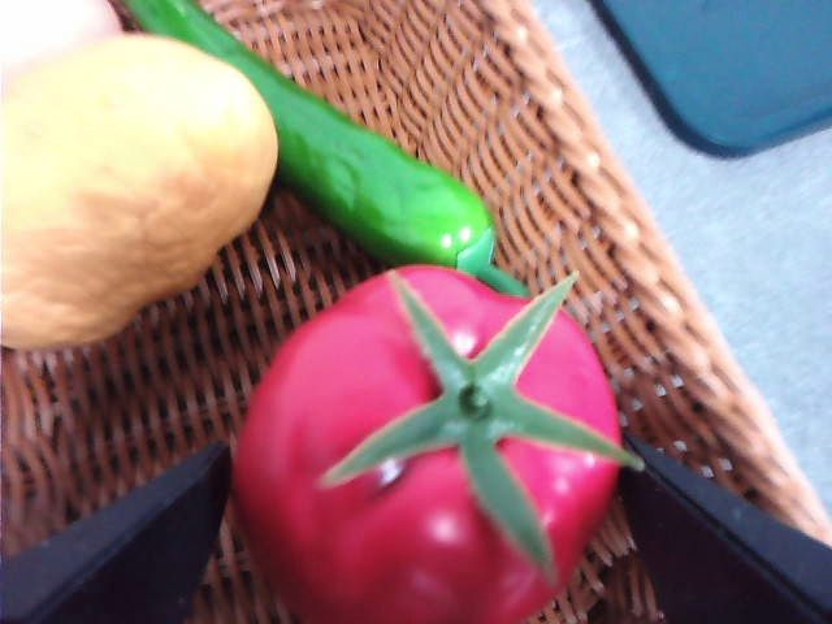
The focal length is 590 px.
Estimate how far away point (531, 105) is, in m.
0.161
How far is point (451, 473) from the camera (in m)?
0.098
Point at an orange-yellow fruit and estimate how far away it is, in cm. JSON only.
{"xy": [117, 182], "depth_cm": 14.0}
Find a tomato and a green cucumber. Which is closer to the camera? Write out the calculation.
Tomato: pixel (424, 455), depth ≈ 9.9 cm
Green cucumber: pixel (351, 177), depth ≈ 17.5 cm
Depths: 9.9 < 17.5
Closer: tomato
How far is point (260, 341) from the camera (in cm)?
18.4
